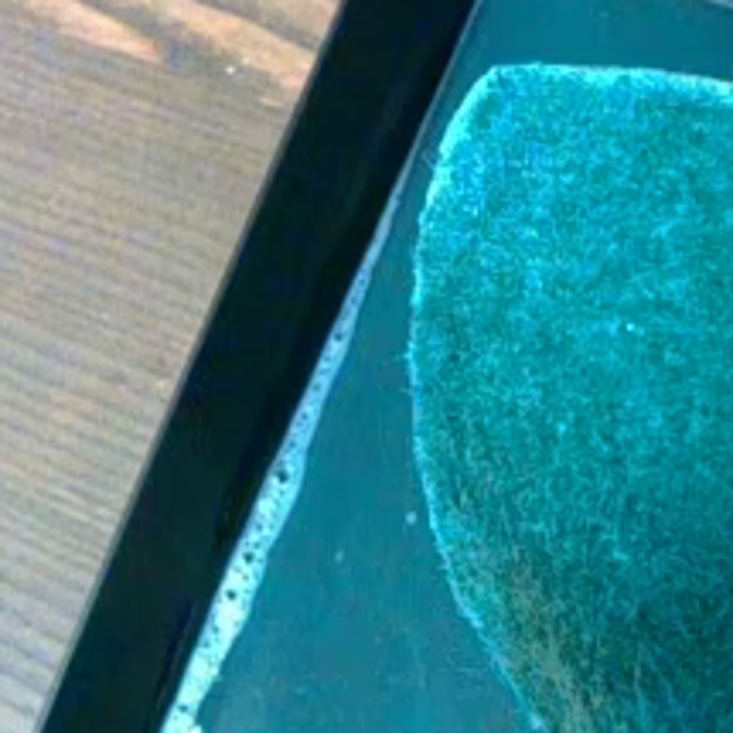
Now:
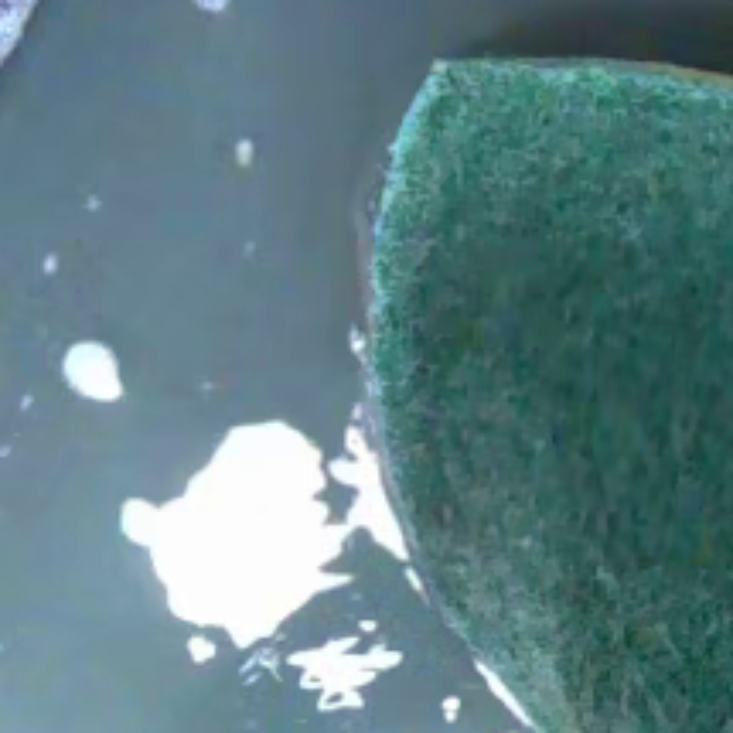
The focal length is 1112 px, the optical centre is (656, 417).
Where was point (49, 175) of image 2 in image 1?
[393, 299]
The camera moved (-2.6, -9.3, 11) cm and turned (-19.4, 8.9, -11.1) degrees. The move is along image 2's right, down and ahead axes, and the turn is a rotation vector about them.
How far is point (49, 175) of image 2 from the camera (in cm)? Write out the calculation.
In image 1: (393, 299)
Lens distortion: small
With the camera's turn undone = (393, 299) rotated by (19.4, -8.9, 11.1) degrees = (233, -207)
Parallax in y = -207 - 175 = -382 px
Pixels from centre = -207 - 417 = -624 px
Depth = (focal length × move down - pixels from centre × move ahead) / parallax = (1112 × (-9.3) - (-624) × 11) / (-382) = (-10341.6 - (-6864)) / (-382) = -3477.6 / (-382) = 9.1 cm
